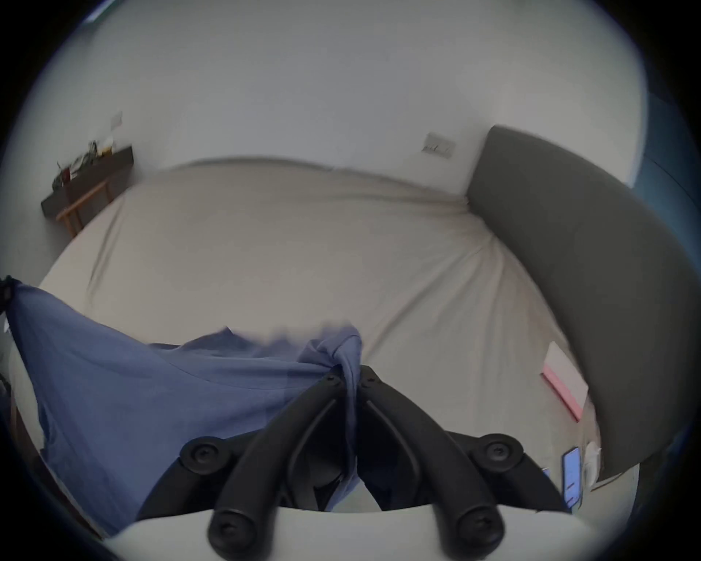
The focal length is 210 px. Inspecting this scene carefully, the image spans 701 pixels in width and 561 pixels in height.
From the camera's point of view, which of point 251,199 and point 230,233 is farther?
point 251,199

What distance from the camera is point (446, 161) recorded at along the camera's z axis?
97.3 centimetres

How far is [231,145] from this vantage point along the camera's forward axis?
881 mm

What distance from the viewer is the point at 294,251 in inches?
18.79

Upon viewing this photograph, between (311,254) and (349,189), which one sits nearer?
(311,254)

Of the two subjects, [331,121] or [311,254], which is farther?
[331,121]

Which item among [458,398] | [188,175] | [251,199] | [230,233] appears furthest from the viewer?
[188,175]

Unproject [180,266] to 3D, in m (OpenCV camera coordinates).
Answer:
(-0.399, -0.036, 0.381)

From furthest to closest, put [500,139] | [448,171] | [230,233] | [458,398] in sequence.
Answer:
1. [448,171]
2. [500,139]
3. [230,233]
4. [458,398]

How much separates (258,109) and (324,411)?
124.8 cm

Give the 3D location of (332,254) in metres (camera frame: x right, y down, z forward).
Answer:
(-0.041, -0.064, 0.489)

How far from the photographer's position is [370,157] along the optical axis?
986 millimetres

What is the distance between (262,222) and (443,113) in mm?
1040

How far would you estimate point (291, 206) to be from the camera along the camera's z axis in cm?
63.3

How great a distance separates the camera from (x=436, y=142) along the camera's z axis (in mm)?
900

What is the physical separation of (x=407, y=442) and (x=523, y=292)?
725 millimetres

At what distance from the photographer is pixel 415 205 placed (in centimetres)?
81.5

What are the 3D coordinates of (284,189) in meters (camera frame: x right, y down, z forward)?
(-0.255, -0.355, 0.729)

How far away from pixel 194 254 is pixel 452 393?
2.038 ft

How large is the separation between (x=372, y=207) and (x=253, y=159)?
31.00 inches

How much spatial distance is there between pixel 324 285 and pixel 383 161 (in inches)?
35.76

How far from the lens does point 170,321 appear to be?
0.29 m

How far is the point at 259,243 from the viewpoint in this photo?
47.9 cm
